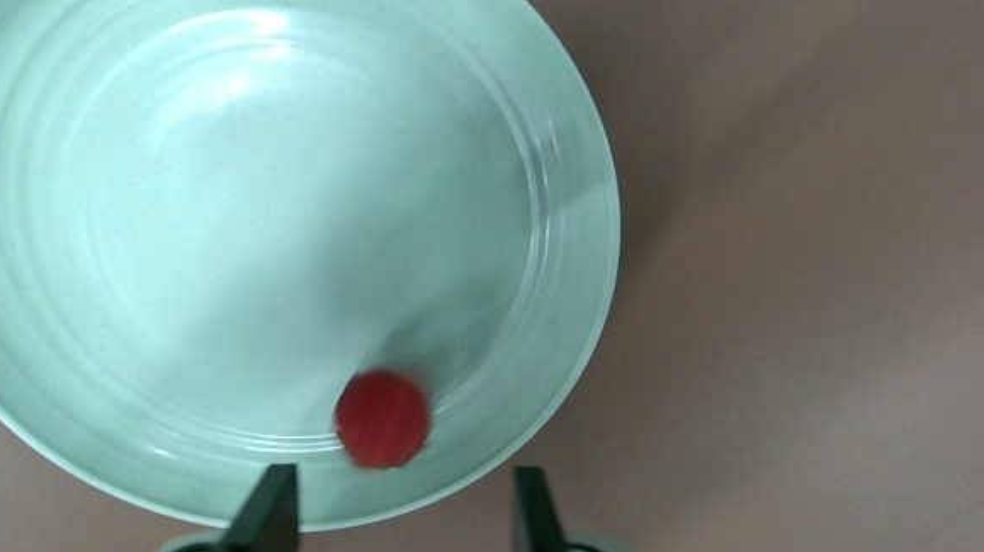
Please state how far the red strawberry at (x=381, y=413) has to travel left/right, up/down and forward/back, in directions relative to the camera, to get to the plate at (x=245, y=148). Answer in inches. Positive means right and down and forward.
(-1.5, -3.2, -0.7)

Would a finger opening of 1.9 inches be wide enough for the red strawberry at (x=381, y=413)? Answer yes or no.
yes

